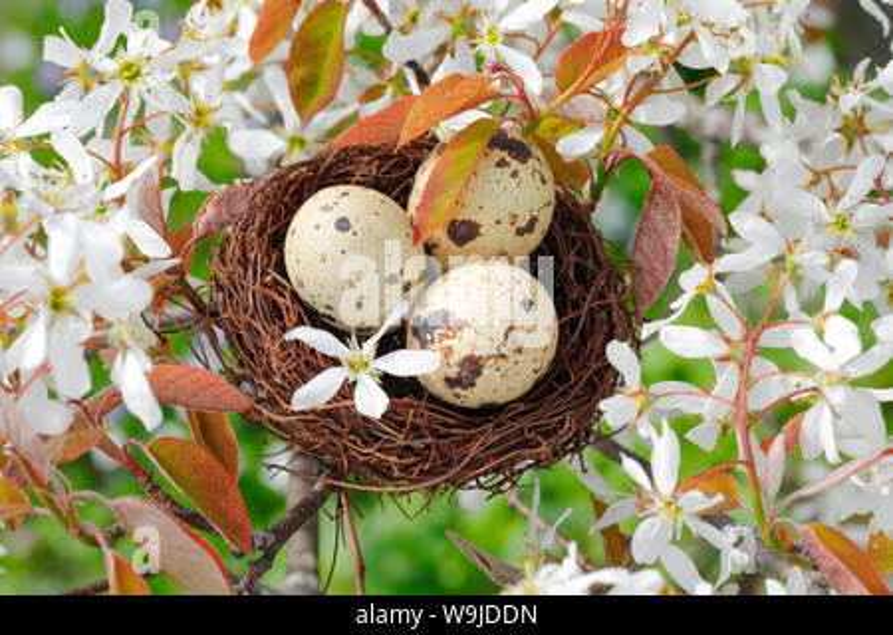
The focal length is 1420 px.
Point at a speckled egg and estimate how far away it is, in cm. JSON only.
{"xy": [485, 334], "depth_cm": 25.3}
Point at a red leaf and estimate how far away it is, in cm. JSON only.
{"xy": [669, 223], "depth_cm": 25.8}
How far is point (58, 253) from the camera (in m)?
0.21
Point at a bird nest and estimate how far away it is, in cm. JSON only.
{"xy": [411, 409], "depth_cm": 25.4}
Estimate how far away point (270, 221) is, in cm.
27.3
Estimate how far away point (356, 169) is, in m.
0.28
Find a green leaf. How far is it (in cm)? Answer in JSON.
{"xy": [451, 175], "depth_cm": 24.4}
